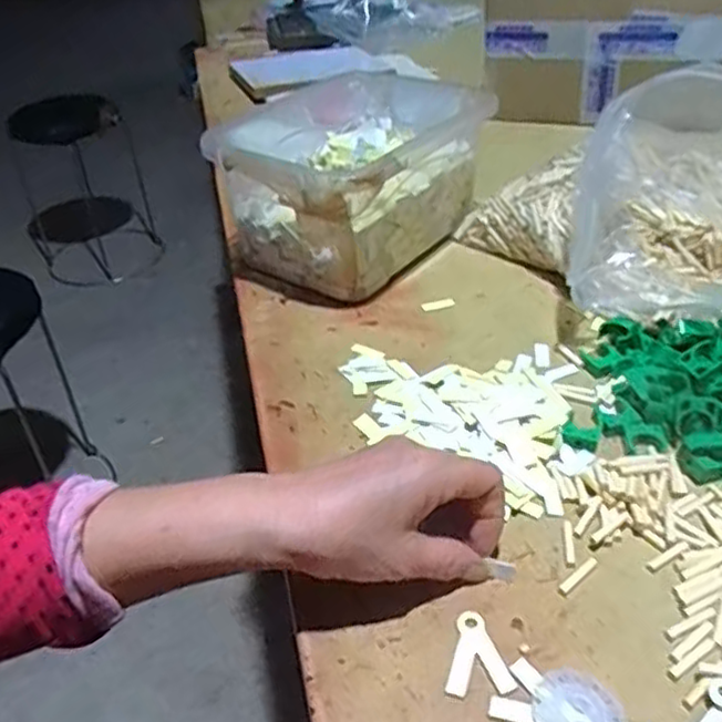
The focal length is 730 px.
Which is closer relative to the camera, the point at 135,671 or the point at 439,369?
the point at 439,369

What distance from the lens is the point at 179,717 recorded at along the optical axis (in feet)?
3.482

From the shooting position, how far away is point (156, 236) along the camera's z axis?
217.0 centimetres

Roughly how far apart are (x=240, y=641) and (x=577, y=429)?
32.82 inches

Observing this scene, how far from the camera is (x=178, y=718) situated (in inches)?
41.75

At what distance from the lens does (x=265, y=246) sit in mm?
643

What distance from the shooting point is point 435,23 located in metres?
1.352

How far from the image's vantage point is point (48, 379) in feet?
5.505

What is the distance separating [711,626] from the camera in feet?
1.190

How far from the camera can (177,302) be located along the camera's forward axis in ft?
5.863

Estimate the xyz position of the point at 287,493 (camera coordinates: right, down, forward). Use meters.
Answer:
(-0.035, 0.062, 0.346)

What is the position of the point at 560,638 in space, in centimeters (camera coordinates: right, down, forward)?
(9.9, 13.8, 36.5)

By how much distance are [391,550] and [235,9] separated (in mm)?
1582

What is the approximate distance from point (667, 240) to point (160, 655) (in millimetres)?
934

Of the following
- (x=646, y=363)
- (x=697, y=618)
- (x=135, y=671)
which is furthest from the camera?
(x=135, y=671)

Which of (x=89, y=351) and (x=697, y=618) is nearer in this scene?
(x=697, y=618)

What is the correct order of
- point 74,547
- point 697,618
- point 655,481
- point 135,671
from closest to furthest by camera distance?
point 74,547, point 697,618, point 655,481, point 135,671

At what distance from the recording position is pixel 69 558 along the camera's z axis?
0.318 meters

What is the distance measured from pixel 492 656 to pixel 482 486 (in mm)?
82

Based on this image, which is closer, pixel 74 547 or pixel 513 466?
pixel 74 547

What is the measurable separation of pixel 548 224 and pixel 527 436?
0.745 ft

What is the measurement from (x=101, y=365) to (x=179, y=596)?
27.54 inches

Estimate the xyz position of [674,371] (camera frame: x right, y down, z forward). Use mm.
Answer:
(206, 7, 482)
